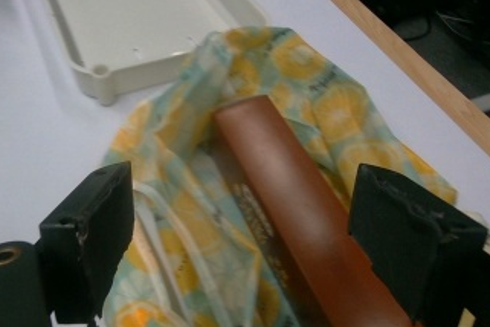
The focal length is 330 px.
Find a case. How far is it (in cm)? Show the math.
Pixel: (290, 216)
Endpoints: (266, 259), (343, 208)
Size in pixels = √((343 - 266)² + (259 - 208)²) = 92 px
Real size ≈ 6.4 cm
Distance from the camera = focal length · real size / size in pixels = 330 · 6.4 / 92 = 23.0 cm
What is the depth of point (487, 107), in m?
1.316
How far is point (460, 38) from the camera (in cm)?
159.7
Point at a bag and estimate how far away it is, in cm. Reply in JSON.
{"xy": [183, 208], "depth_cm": 23.5}
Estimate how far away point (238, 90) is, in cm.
29.9
